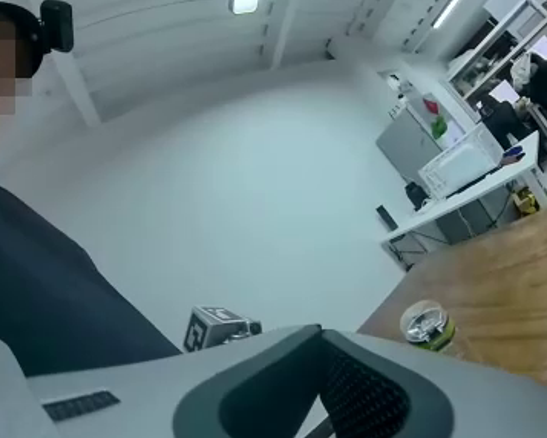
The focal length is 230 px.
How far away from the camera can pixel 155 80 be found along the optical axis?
1.832m

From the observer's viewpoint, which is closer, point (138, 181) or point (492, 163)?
point (492, 163)

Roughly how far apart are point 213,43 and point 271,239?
1798 millimetres

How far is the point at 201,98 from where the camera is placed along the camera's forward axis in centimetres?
192.9

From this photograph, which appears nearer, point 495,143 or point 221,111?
point 495,143

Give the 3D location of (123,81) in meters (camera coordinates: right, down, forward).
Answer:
(-1.286, -1.097, 1.656)

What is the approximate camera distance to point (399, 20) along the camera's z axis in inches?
96.24

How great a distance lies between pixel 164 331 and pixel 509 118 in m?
3.691

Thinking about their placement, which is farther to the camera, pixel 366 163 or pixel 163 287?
pixel 366 163

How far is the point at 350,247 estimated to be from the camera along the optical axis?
1633 mm

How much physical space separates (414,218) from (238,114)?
1.676 meters

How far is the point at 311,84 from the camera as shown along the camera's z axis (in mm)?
2195

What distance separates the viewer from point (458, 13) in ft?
7.534

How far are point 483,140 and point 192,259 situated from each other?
1.875 m

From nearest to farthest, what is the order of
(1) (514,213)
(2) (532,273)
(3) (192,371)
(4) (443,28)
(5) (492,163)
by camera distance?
(3) (192,371) < (2) (532,273) < (5) (492,163) < (1) (514,213) < (4) (443,28)

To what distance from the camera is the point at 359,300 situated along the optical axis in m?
1.500

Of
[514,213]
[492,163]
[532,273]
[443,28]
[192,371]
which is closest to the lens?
[192,371]

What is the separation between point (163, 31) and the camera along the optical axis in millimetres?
1469

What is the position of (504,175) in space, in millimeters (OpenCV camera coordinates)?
(1048, -203, 728)

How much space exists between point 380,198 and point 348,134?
0.699 meters

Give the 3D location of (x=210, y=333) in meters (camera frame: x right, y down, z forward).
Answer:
(-0.080, 0.137, 0.270)

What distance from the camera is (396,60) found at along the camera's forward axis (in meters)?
2.396

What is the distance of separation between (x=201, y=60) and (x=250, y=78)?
1.618 ft
